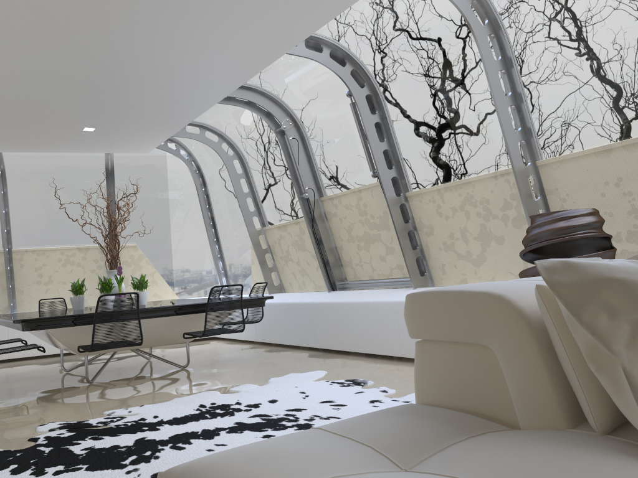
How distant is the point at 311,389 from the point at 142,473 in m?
1.96

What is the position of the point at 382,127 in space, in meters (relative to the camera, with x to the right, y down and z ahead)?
(0.66, -1.16, 5.77)

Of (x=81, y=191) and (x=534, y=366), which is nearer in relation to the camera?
(x=534, y=366)

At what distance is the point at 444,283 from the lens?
5776 mm

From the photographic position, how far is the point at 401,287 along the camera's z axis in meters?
6.19

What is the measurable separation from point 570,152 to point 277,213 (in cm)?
449

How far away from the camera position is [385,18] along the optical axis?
4.96 m

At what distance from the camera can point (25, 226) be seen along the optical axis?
870 centimetres

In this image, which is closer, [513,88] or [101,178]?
[513,88]

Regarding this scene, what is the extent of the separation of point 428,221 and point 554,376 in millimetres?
4242

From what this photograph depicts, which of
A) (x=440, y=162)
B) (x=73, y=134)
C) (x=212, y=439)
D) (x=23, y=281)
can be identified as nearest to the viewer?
(x=212, y=439)

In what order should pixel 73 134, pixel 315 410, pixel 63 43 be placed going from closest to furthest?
1. pixel 315 410
2. pixel 63 43
3. pixel 73 134

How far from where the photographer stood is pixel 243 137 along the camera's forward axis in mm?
7889

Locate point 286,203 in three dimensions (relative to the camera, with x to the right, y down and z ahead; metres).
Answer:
(-0.46, -0.50, 7.75)

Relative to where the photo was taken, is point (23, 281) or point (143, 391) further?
point (23, 281)

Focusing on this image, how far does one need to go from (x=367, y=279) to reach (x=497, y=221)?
6.76 ft

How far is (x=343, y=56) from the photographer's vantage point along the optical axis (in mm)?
5555

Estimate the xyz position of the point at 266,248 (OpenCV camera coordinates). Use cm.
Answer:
(-79, 15, 836)

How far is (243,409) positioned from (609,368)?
3.07 metres

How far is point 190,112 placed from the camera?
6.30 meters

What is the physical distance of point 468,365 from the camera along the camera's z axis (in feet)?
5.69

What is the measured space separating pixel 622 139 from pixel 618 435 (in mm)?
3270

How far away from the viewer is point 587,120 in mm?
4180
